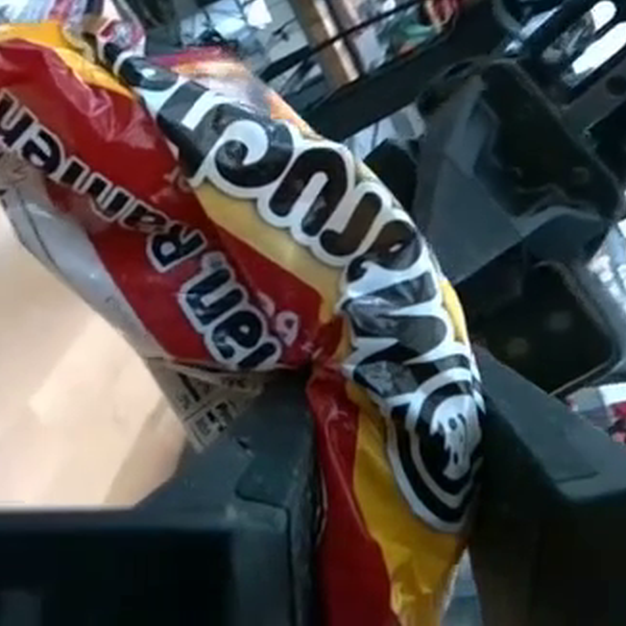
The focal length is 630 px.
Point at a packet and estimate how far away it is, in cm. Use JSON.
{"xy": [210, 219], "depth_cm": 9.1}
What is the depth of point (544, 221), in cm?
17.4
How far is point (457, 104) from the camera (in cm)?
17.2
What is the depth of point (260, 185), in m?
0.09
